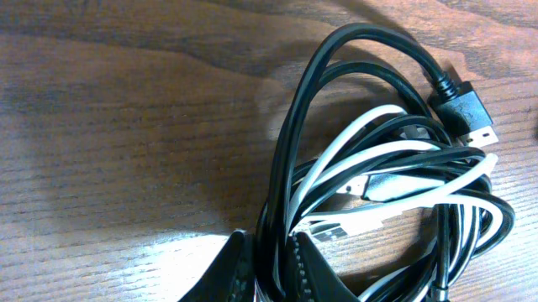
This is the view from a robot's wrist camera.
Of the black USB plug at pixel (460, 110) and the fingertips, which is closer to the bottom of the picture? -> the fingertips
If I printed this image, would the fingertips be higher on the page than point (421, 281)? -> yes
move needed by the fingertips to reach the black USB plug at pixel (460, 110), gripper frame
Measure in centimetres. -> 7.5 cm to the right; 4.0 cm up; 3.2 cm forward
